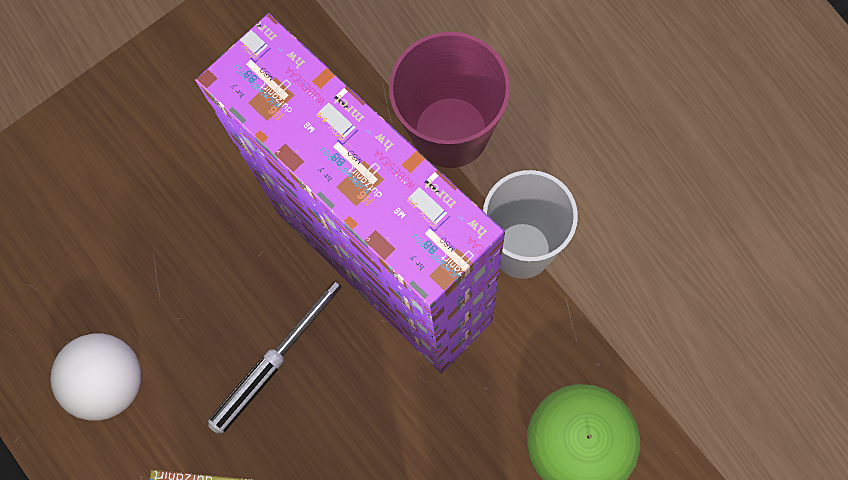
The segment joining the box at (359,191) and the cup at (449,96) has a length of 323 mm.
Between the cup at (449,96) and the box at (359,191), the lens is nearest to the box.
A string stretched from the screwdriver at (265,368) to the spot at (798,120) would measure 483 mm.
The depth of the screwdriver at (265,368) is 820 mm.
Measured in 3D, the distance from the spot at (319,89) to the spot at (561,423) is 307 mm.
Along the camera's viewing axis, the spot at (561,423) is 745 mm out.
